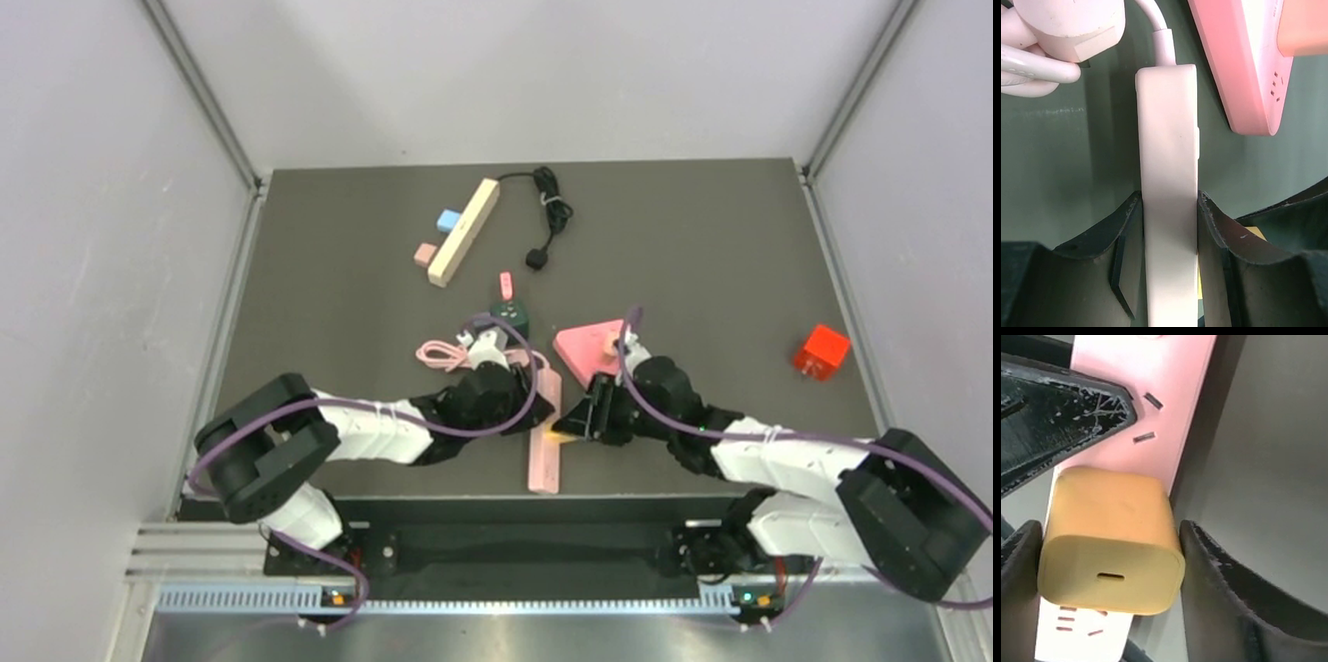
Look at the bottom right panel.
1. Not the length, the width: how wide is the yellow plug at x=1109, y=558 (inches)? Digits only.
1.5
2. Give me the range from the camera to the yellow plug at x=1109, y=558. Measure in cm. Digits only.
12.6
